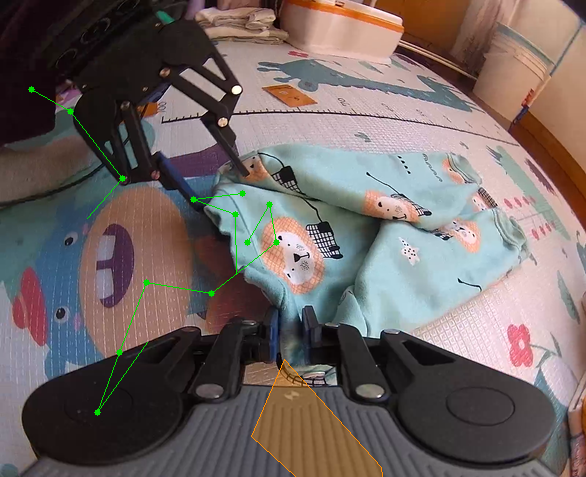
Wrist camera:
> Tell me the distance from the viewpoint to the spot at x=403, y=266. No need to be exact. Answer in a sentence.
From the lens, the spot at x=403, y=266 is about 20 cm away.
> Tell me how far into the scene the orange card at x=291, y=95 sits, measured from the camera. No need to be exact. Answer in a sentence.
In camera coordinates, the orange card at x=291, y=95 has a depth of 41 cm.
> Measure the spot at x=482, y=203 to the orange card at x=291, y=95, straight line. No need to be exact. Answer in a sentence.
From the spot at x=482, y=203 to the orange card at x=291, y=95 it is 35 cm.
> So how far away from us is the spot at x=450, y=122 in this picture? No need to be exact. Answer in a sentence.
The spot at x=450, y=122 has a depth from the camera of 52 cm.
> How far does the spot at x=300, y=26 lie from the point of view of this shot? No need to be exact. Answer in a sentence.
In camera coordinates, the spot at x=300, y=26 has a depth of 59 cm.
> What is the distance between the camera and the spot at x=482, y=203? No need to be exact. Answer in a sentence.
From the viewpoint of this photo, the spot at x=482, y=203 is 32 cm away.
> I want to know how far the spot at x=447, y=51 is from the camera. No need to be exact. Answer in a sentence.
Looking through the camera, the spot at x=447, y=51 is about 127 cm away.
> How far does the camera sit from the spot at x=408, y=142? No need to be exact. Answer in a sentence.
The photo places the spot at x=408, y=142 at a depth of 39 cm.
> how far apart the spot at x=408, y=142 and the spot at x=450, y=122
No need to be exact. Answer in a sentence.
The spot at x=408, y=142 and the spot at x=450, y=122 sit about 26 cm from each other.
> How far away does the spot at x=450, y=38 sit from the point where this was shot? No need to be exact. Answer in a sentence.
Looking through the camera, the spot at x=450, y=38 is about 118 cm away.
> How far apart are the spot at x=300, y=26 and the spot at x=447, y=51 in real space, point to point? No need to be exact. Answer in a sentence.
The distance of the spot at x=300, y=26 from the spot at x=447, y=51 is about 144 cm.
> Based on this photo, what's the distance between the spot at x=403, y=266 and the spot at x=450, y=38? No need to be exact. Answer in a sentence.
The straight-line distance between the spot at x=403, y=266 and the spot at x=450, y=38 is 198 cm.
